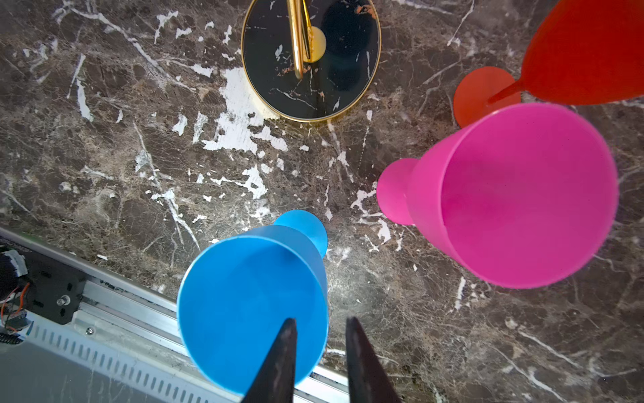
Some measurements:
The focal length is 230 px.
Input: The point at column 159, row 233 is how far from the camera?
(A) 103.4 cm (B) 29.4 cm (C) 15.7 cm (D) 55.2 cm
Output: (B) 29.4 cm
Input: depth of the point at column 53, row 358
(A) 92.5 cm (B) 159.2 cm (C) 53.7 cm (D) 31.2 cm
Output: (D) 31.2 cm
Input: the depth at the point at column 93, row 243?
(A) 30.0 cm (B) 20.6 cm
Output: (A) 30.0 cm
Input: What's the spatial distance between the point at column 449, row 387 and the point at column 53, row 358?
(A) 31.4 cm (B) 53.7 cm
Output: (B) 53.7 cm
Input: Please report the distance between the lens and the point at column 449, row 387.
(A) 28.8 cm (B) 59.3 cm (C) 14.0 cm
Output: (A) 28.8 cm
